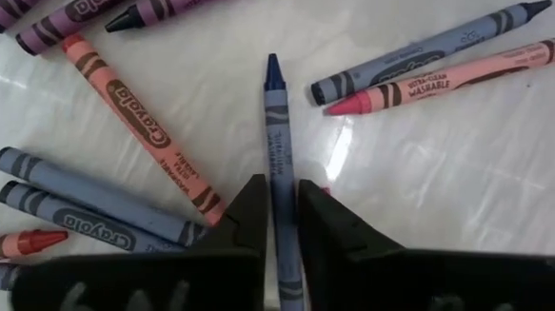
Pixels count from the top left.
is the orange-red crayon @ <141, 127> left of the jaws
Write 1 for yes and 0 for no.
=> 1
